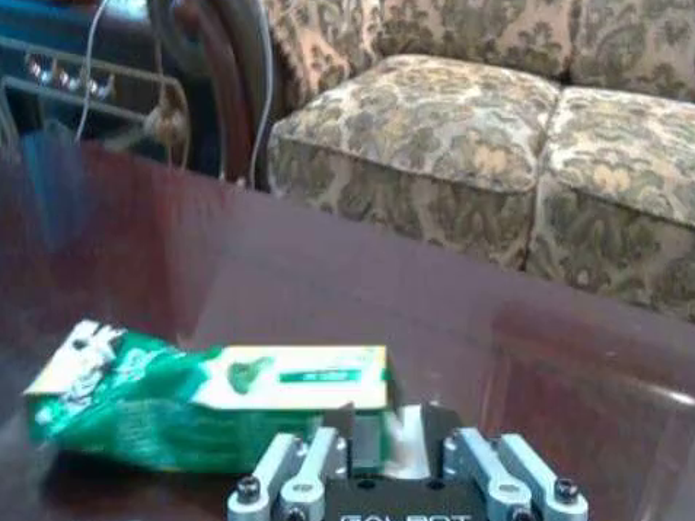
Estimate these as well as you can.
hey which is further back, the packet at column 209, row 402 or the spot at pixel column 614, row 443 spot at pixel column 614, row 443
